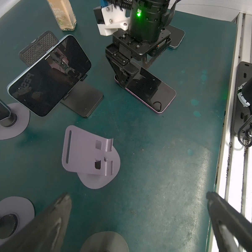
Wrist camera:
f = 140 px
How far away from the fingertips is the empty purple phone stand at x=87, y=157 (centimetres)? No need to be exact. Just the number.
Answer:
13
